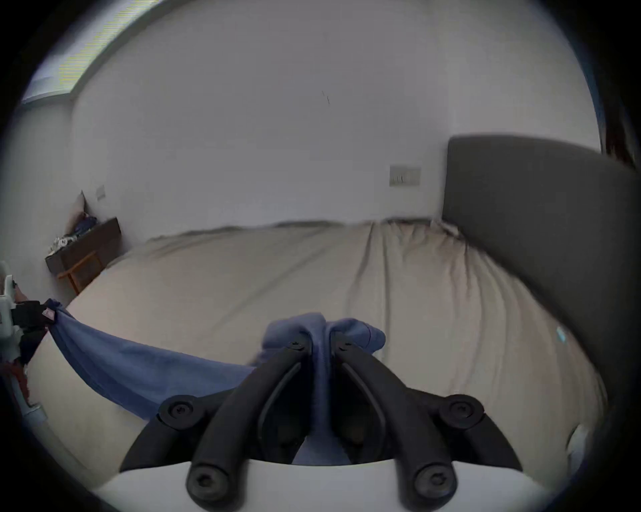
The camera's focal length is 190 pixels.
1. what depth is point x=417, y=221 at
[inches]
38.4in.
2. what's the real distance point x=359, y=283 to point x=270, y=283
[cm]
24.6cm.
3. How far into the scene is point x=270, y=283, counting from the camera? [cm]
51.5cm.
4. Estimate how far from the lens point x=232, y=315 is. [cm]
40.0cm.
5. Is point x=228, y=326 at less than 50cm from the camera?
Yes.
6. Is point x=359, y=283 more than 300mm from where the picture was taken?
Yes.
